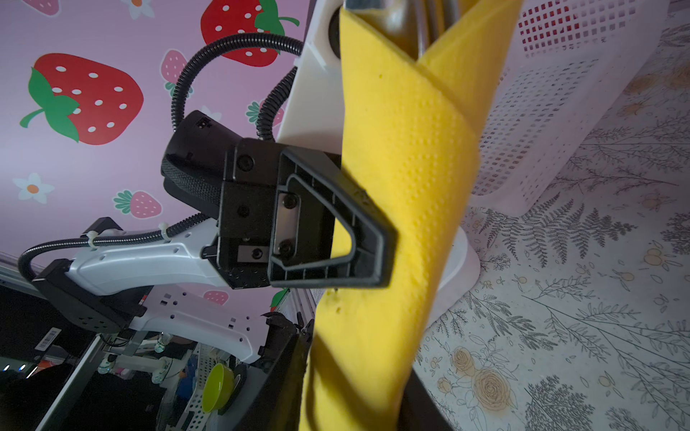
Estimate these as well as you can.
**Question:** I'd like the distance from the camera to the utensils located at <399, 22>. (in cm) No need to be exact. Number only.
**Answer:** 6

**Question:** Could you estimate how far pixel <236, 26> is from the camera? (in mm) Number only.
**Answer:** 570

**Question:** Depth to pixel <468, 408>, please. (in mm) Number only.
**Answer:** 283

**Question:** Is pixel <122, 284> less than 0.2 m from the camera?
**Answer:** No.

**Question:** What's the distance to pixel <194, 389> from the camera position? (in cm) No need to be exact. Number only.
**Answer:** 74

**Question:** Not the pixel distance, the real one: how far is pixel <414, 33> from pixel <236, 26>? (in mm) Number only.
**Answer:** 679

